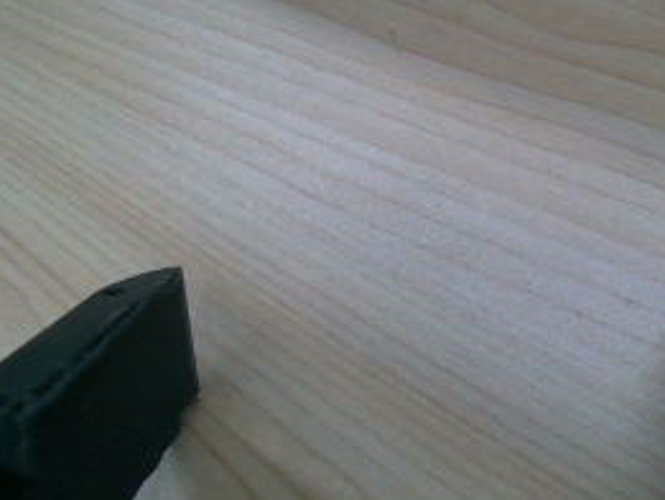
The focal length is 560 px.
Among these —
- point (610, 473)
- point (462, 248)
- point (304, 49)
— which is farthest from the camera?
point (304, 49)

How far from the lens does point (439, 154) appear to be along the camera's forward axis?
117 millimetres

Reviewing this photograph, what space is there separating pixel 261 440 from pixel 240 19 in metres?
0.101

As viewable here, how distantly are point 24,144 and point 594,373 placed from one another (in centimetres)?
12.9

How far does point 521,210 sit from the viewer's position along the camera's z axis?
10.9 centimetres

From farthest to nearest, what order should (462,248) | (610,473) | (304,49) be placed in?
(304,49), (462,248), (610,473)

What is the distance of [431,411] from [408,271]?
27mm

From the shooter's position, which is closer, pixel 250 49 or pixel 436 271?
pixel 436 271

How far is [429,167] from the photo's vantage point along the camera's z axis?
11.6 centimetres

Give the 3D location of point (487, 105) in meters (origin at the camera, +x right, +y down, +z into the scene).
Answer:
(0.035, -0.033, 0.121)

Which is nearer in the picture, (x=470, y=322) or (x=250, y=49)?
(x=470, y=322)

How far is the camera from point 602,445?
0.089 metres

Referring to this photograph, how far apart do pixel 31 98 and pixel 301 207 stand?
0.071 m

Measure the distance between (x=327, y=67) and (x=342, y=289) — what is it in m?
0.056

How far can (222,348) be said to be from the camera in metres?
0.106

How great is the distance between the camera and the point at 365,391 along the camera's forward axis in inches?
3.88

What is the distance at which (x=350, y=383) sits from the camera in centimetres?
9.9

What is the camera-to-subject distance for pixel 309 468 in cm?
9.5

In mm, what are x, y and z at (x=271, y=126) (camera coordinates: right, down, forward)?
(-13, -28, 126)

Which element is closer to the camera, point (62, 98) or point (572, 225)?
point (572, 225)

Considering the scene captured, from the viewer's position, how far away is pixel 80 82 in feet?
0.454

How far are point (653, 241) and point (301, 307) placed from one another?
0.071 m

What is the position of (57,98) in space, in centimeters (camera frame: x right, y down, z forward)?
(-6.2, -3.5, 13.7)
